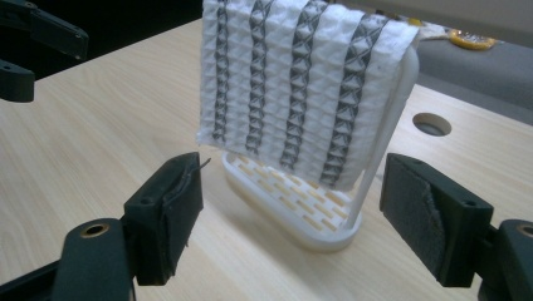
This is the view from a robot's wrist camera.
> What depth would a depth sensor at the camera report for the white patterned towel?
It's roughly 17.3 centimeters from the lens.
